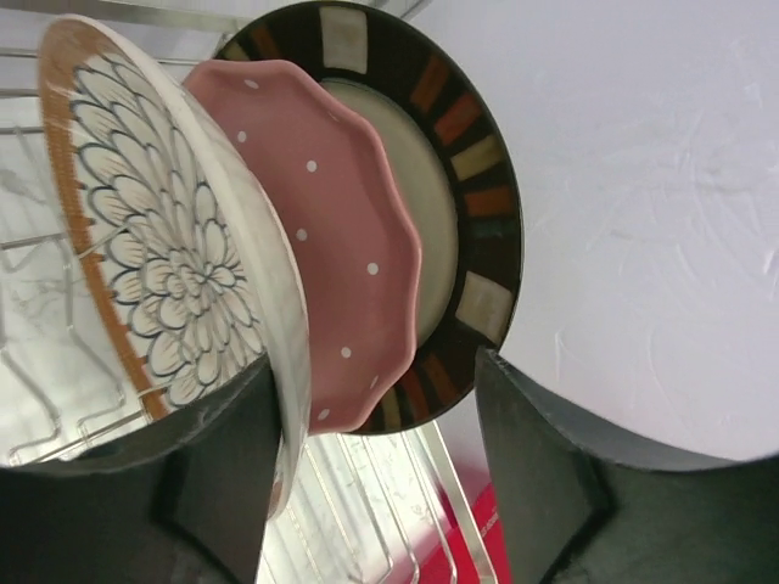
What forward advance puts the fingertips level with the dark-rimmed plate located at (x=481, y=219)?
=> 7.9 cm more.
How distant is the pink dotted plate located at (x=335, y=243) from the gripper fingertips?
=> 9.2 cm away.
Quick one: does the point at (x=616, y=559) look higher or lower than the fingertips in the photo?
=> In the photo, the point at (x=616, y=559) appears lower than the fingertips.
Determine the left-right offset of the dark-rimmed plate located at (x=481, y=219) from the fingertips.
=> It comes to 4.4 cm right.
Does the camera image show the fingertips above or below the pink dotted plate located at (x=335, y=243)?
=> The fingertips appear below the pink dotted plate located at (x=335, y=243) in the camera image.
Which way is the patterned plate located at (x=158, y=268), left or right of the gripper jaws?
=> Left for the patterned plate located at (x=158, y=268).
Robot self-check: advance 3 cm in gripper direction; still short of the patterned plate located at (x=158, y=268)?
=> Yes.
